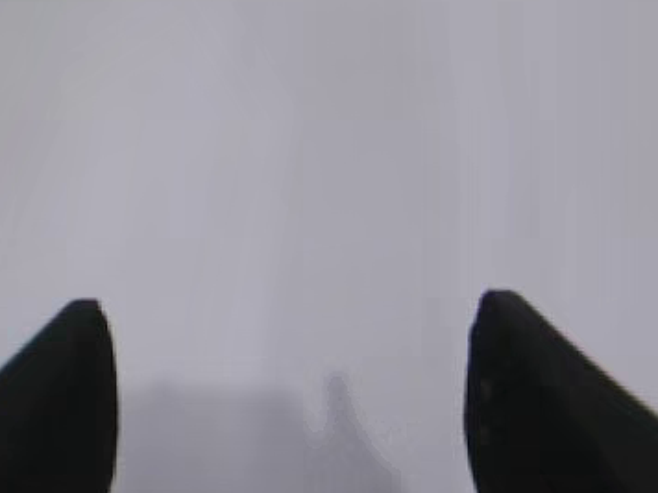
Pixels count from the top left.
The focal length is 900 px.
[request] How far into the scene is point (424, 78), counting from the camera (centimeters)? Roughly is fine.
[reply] Approximately 35 centimeters.
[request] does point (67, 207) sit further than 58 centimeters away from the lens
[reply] no
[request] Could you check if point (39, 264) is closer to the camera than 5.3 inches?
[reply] no
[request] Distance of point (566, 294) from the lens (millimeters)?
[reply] That's 302 millimeters.
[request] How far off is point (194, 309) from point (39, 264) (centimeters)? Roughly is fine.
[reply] Approximately 5 centimeters.
